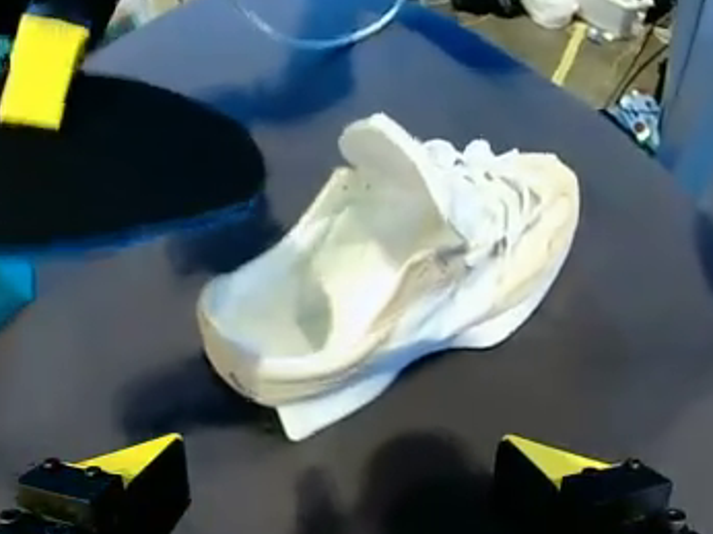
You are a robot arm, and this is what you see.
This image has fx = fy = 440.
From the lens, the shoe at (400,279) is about 8.2 inches away.
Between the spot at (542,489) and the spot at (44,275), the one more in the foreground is the spot at (542,489).
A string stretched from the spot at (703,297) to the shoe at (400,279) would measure 10.9 inches.
